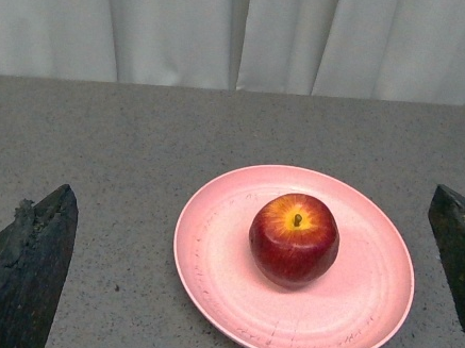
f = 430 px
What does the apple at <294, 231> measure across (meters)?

0.079

